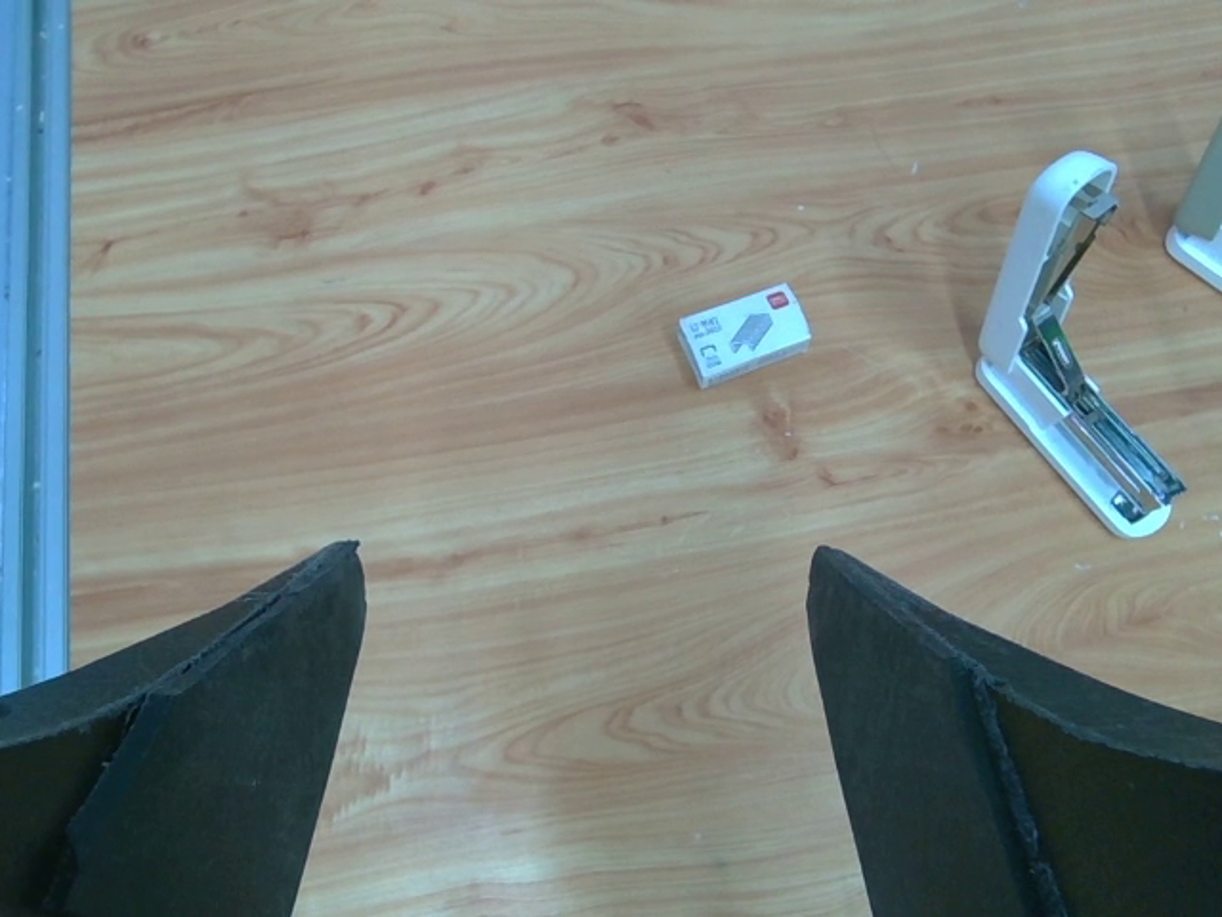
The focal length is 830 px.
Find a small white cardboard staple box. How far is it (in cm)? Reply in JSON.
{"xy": [747, 333], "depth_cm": 37.4}
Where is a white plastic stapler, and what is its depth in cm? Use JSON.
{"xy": [1033, 381], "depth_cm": 35.9}
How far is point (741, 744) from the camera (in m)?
0.342
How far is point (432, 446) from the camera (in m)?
0.376
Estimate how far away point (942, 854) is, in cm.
9.3
